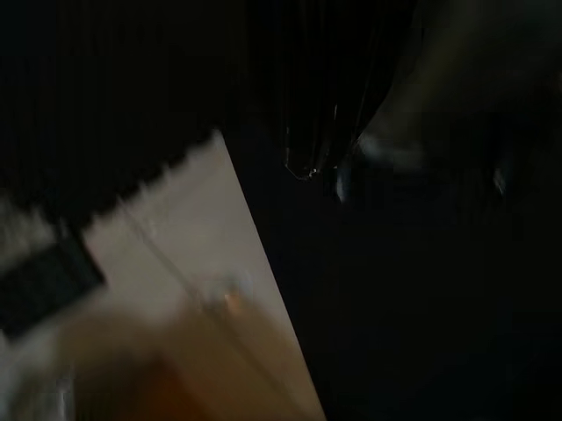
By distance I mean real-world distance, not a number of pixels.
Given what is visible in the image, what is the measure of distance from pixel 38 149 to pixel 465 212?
2.275ft

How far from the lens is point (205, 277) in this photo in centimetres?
62.6

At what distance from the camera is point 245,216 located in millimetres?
627

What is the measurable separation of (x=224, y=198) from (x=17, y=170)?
1.030ft

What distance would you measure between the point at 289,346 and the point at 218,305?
0.146 m

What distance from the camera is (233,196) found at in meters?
0.629

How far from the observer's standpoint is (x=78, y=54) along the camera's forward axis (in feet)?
1.506

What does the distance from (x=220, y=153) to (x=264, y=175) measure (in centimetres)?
9.0

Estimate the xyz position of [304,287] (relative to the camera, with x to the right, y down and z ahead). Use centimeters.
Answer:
(4.1, 12.6, 61.6)

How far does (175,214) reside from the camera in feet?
2.068

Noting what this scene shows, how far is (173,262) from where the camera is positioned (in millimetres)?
628

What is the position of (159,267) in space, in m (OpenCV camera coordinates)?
(-0.220, 0.094, 0.628)

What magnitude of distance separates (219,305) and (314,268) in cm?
18.4

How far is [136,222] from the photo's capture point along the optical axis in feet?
2.069

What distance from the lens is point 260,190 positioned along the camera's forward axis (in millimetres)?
625

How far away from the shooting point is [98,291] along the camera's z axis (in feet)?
2.041

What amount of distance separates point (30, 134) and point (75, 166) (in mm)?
75

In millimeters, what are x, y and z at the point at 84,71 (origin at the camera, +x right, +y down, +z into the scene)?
(-269, -198, 473)
